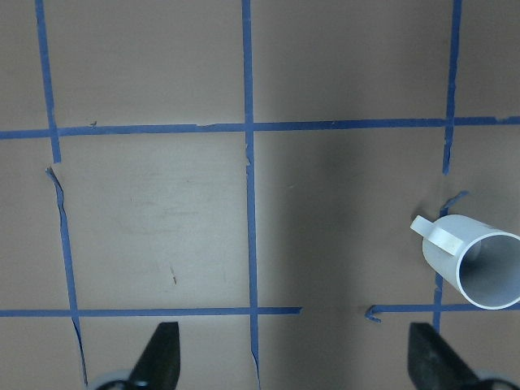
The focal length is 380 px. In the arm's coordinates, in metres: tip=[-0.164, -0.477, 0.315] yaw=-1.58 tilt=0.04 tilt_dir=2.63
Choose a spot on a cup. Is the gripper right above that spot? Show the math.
Cup: pixel (475, 255)
Where the gripper would land: (277, 206)
Gap right in the picture: about 0.250 m
Gap up in the picture: about -0.066 m
Picture right, in the arm's axes = (cos(yaw), sin(yaw)) = (cos(-1.58), sin(-1.58)) = (-0.009, -1.000)
Picture up, in the arm's axes = (-sin(yaw), cos(yaw)) = (1.000, -0.009)
Move = gap right * picture right + gap up * picture up = 0.250 * (-0.009, -1.000) + (-0.066) * (1.000, -0.009) = (-0.068, -0.249) m
Goal = tip + move = (-0.164, -0.477) + (-0.068, -0.249) = (-0.232, -0.726) m
Distance to move = sqrt((-0.068)^2 + (-0.249)^2) = 0.258 m
Lined up (within 0.02 m)? 0.258 >= 0.02, so no
